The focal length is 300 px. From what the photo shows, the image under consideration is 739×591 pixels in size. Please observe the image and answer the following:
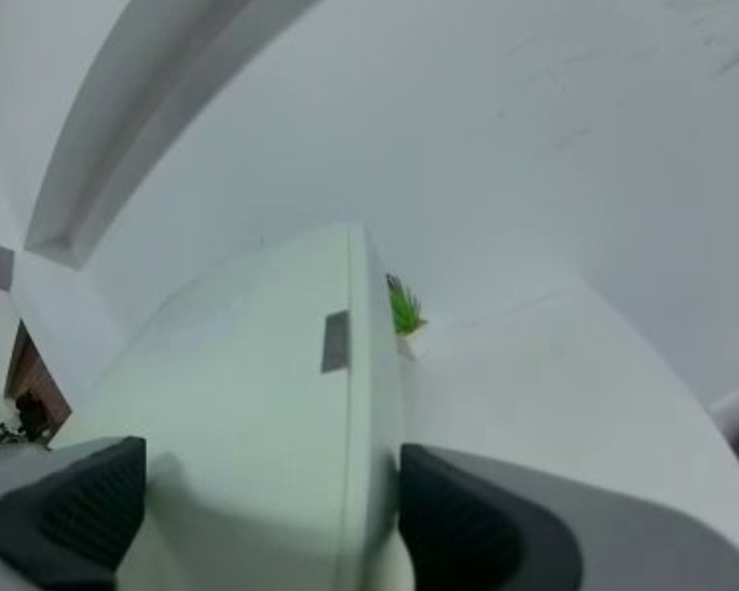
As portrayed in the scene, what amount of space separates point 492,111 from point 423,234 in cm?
20.4

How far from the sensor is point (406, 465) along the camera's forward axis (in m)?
0.08

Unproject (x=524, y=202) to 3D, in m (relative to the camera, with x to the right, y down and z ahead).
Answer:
(0.228, -0.129, 0.429)

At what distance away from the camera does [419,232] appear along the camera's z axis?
18.72 inches

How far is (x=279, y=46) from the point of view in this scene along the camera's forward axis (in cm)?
41.1

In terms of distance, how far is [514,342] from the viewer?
0.44m

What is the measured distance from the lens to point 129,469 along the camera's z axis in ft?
0.19

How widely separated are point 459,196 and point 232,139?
1.352 ft

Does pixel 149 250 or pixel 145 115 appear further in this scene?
pixel 149 250

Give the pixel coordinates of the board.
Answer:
(265, 388)

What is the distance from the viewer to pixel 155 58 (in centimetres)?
40.6

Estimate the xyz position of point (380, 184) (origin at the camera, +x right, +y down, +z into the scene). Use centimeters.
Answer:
(2.2, -17.1, 46.3)

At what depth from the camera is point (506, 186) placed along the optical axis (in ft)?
1.40

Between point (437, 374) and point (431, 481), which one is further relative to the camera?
point (437, 374)

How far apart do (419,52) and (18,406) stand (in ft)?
13.35

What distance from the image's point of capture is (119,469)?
0.05 metres

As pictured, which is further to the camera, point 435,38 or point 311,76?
point 311,76

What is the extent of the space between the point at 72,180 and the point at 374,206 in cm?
82.6
